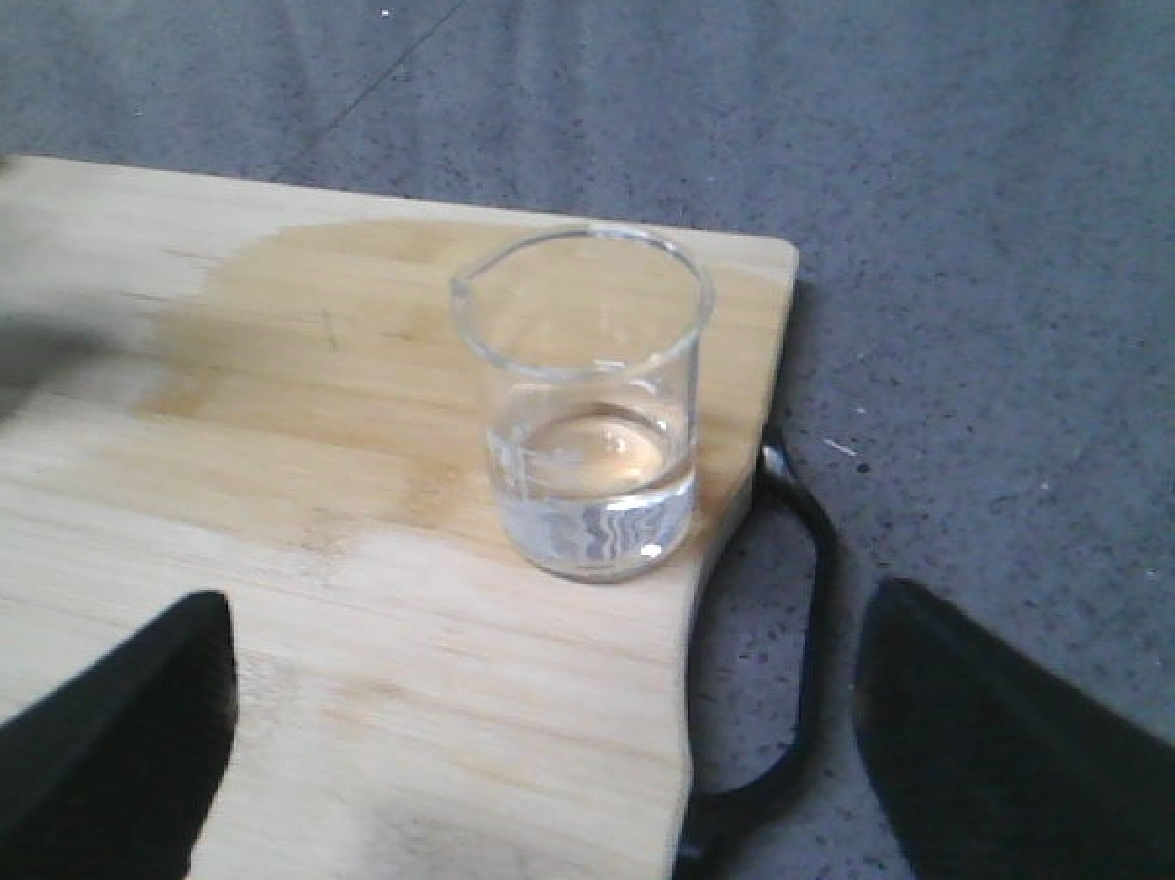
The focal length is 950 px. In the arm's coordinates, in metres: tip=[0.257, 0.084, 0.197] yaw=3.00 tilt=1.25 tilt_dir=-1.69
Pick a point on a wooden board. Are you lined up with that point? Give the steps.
Wooden board: at (211, 392)
Going straight down, the gripper lands at: (601, 877)
Gap right in the picture ≈ -0.095 m
Gap up in the picture ≈ 0.131 m
Picture right, in the arm's axes = (cos(yaw), sin(yaw)) = (cos(3.00), sin(3.00)) = (-0.990, 0.141)
Picture up, in the arm's axes = (-sin(yaw), cos(yaw)) = (-0.141, -0.990)
Move = gap right × picture right + gap up × picture up = -0.095 × (-0.990, 0.141) + 0.131 × (-0.141, -0.990) = (0.076, -0.143) m
Target = tip + move = (0.257, 0.084) + (0.076, -0.143) = (0.333, -0.059) m
Distance to move = √(0.076² + (-0.143)²) = 0.162 m
Lined up (within 0.02 m)? 0.162 ≥ 0.02, so no
